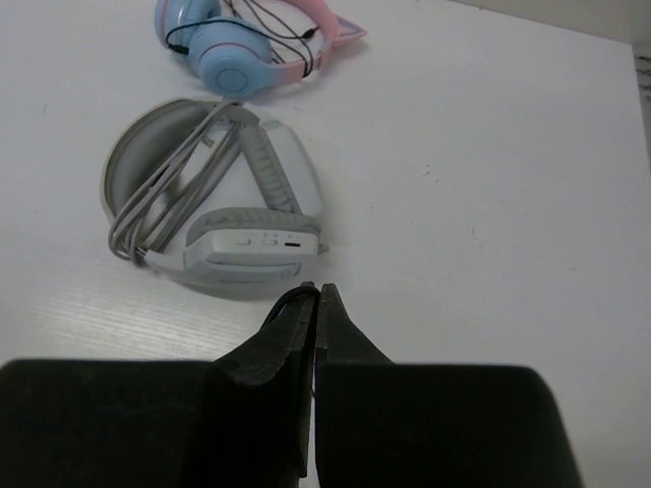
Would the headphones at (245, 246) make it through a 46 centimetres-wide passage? yes
